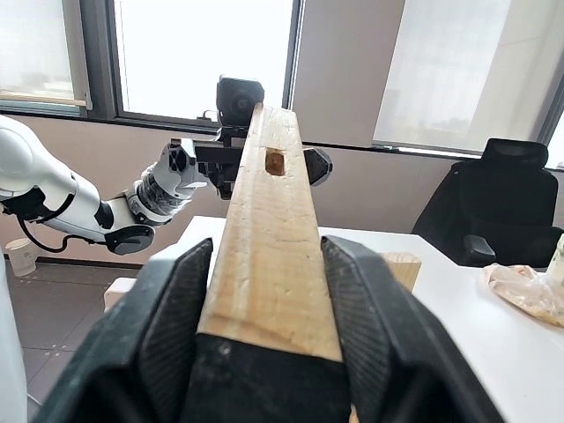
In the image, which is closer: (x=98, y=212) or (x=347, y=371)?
(x=347, y=371)

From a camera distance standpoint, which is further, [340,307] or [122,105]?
[122,105]

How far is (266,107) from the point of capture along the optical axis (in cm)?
21.7

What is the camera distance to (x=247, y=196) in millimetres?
115

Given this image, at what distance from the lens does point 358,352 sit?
0.064 metres

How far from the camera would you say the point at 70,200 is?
321mm

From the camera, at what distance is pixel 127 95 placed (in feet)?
4.152

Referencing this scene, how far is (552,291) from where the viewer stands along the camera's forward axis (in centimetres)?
57.7

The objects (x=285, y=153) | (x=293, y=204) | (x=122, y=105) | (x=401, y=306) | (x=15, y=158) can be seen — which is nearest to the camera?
(x=401, y=306)

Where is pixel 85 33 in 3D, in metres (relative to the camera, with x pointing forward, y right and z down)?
(1.126, -0.813, -0.827)

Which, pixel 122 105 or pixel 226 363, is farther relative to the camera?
pixel 122 105

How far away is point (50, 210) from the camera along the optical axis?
0.309 meters

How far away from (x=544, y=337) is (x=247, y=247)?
2.247 feet

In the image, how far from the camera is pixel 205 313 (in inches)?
2.87

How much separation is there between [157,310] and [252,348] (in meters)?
0.025

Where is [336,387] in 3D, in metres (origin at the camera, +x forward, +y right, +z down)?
(0.066, 0.015, 0.039)

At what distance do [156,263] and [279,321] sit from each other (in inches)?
1.52

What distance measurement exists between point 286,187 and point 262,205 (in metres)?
0.020

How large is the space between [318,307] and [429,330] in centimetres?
3.0

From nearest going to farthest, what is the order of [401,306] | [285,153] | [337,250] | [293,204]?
[401,306] < [337,250] < [293,204] < [285,153]

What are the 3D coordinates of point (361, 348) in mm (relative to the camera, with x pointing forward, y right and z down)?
(63, 20, 29)

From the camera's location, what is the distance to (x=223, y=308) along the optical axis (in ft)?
0.240
